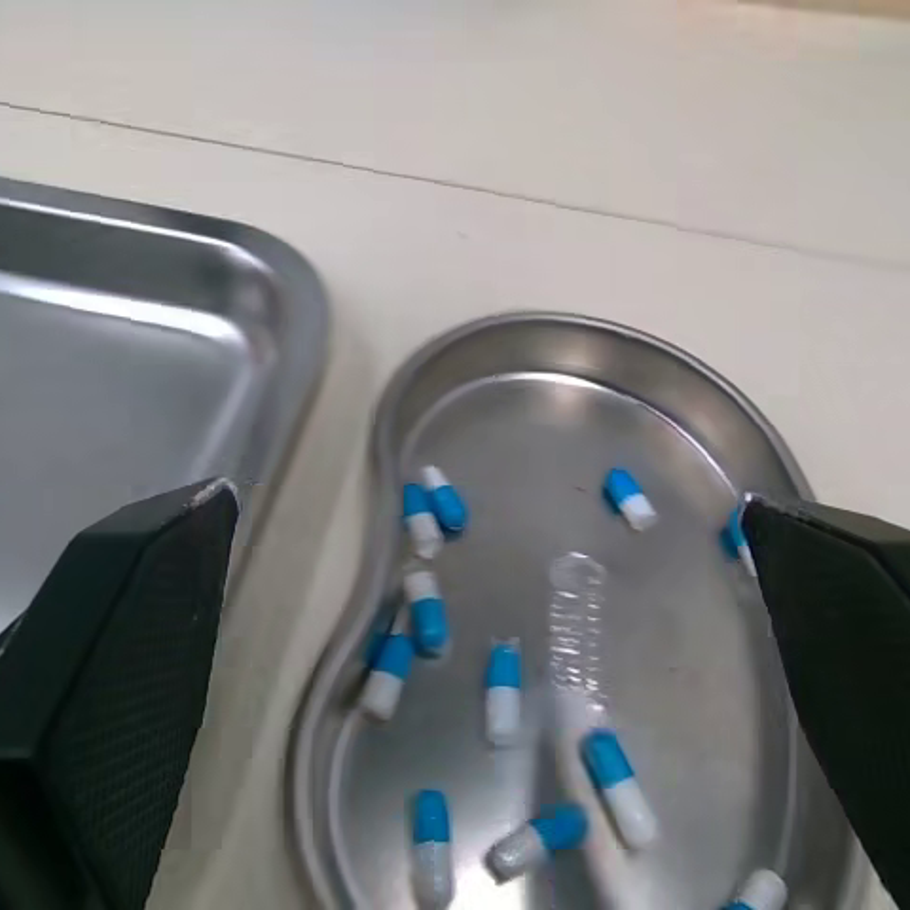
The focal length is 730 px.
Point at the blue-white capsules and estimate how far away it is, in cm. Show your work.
Location: (501, 689)
Endpoints: (503, 643), (503, 746)
Apparent size = 746 - 643 = 103 px
Actual size: about 2.3 cm
Distance from the camera = focal length * actual size / apparent size = 730 * 2.3 / 103 = 16.3 cm
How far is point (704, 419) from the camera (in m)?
0.215
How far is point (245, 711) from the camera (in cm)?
15.5
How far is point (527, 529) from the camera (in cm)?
19.9
